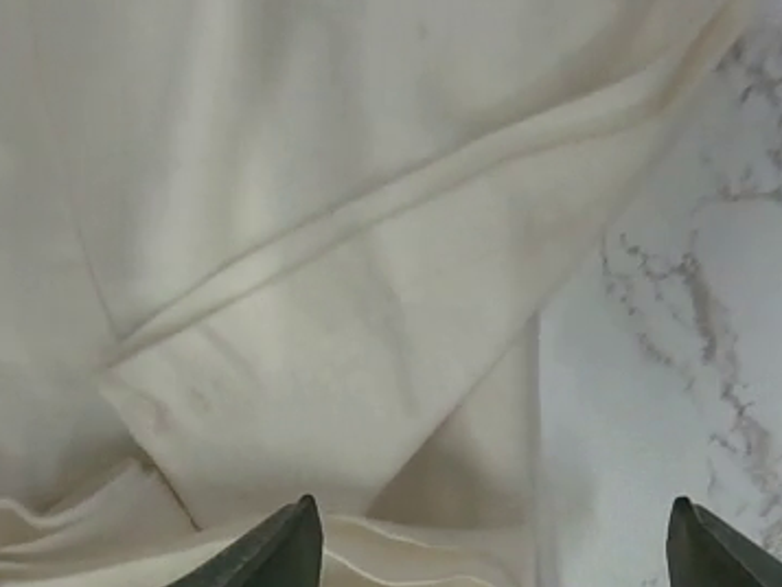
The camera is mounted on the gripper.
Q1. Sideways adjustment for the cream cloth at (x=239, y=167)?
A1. It's 5.9 centimetres to the left.

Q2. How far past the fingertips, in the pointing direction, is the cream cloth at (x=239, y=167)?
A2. Still 9.1 centimetres.

